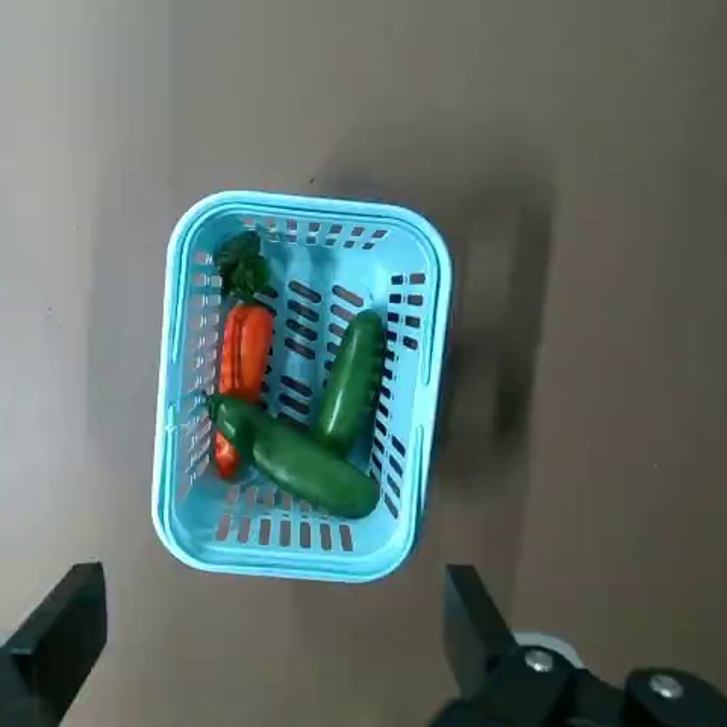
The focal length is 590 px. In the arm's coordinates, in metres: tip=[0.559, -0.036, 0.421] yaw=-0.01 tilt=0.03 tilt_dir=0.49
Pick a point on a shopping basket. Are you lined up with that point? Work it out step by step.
Shopping basket: pixel (293, 380)
Where the gripper would land: (293, 378)
Error right in the image ≈ -0.001 m
Error up in the image ≈ -0.003 m
Image right, in the arm's axes = (cos(yaw), sin(yaw)) = (cos(-0.01), sin(-0.01)) = (1.000, -0.010)
Image up, in the arm's axes = (-sin(yaw), cos(yaw)) = (0.010, 1.000)
Move = error right × image right + error up × image up = -0.001 × (1.000, -0.010) + (-0.003) × (0.010, 1.000) = (-0.001, -0.003) m
Target = tip + move = (0.559, -0.036) + (-0.001, -0.003) = (0.558, -0.039) m
Length of the move = √((-0.001)² + (-0.003)²) = 0.003 m
Lined up (within 0.02 m)? 0.003 < 0.02, so yes
